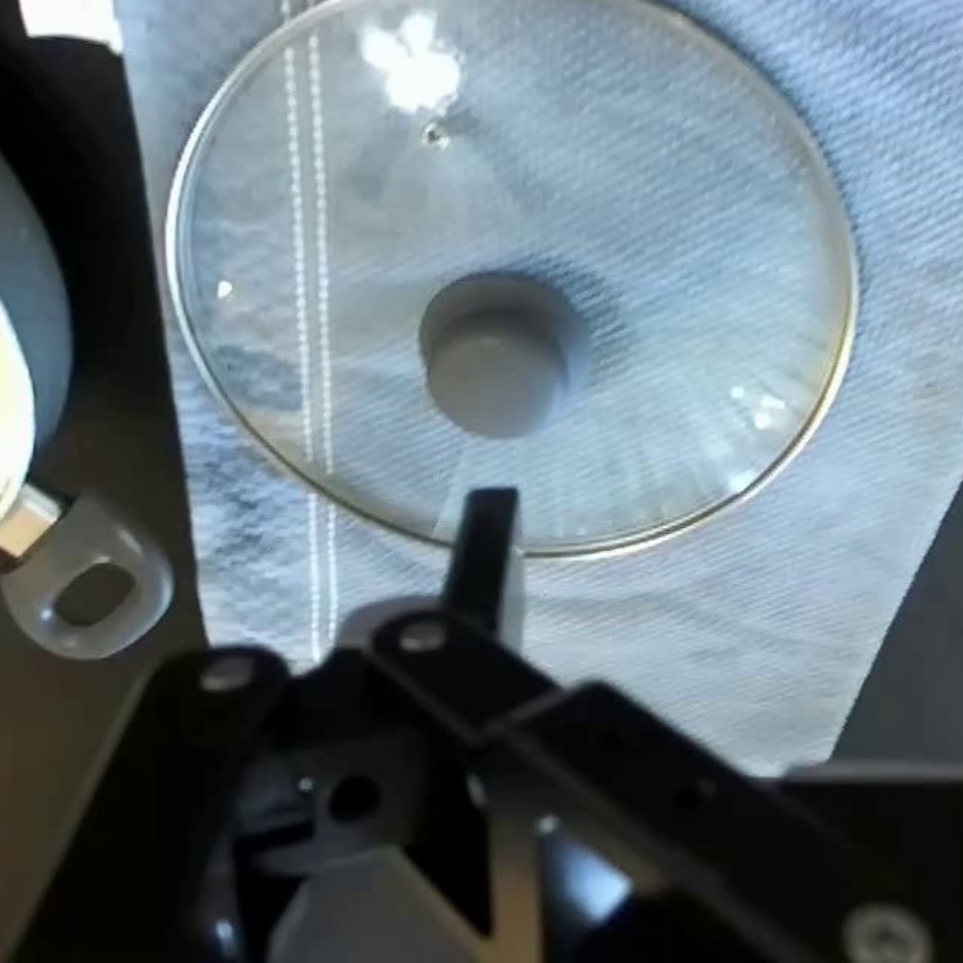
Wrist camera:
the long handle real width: 7.1 centimeters.
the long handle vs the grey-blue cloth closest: The grey-blue cloth.
